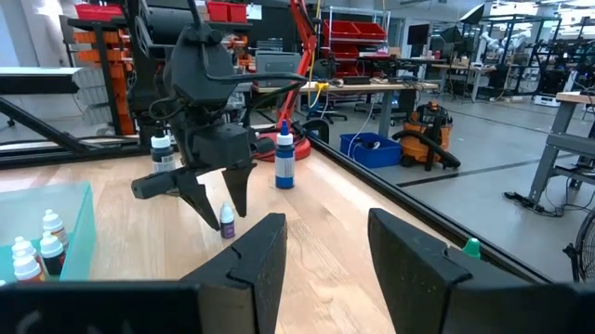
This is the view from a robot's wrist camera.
Aligning with the white cap @ x=52, y=249. Lateral correction? Vertical correction? Measure in metres. Just the number. Count right and down as positive.
-0.266, 0.131
Aligning with the round cap @ x=52, y=222. Lateral correction? Vertical correction? Measure in metres. Just the number. Positive means right and down.
-0.280, 0.114
The small bottle @ x=285, y=147, relative to the gripper: left side or right side?
left
Is the gripper going to be short of the round cap @ x=52, y=222 even after moving 0.1 m in the direction it points?
yes
Tell me whether the jaws would still fall short of the white cap @ x=52, y=249 once pushed 0.071 m along their axis.
yes
